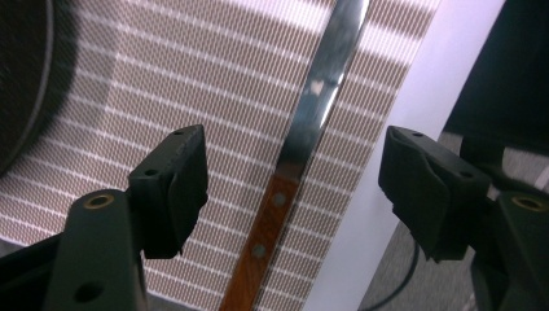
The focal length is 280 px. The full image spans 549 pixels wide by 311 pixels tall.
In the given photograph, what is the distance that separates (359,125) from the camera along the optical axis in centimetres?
12.5

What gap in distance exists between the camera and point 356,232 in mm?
136

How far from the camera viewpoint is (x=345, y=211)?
13.4cm

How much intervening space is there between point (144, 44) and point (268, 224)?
10.1 cm

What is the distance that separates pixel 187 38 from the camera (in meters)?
0.124

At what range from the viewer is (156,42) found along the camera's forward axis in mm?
124

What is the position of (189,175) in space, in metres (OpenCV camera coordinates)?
(-0.026, 0.006, 0.087)

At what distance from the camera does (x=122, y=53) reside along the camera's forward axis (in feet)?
0.411

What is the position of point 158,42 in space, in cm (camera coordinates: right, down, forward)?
(-5.1, -5.0, 12.4)

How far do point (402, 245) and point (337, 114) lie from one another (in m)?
0.663

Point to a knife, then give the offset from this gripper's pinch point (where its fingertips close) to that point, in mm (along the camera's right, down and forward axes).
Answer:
[294, 149], offset (-1, -9, 16)

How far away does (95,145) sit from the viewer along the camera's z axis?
13.5cm

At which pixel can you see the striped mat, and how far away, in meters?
[194, 78], 0.127 meters

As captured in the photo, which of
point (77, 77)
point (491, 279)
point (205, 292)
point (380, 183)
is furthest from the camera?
point (205, 292)

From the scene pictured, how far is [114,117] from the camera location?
132mm

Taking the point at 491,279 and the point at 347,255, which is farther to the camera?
the point at 347,255

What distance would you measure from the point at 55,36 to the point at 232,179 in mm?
91

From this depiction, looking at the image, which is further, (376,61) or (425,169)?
(376,61)
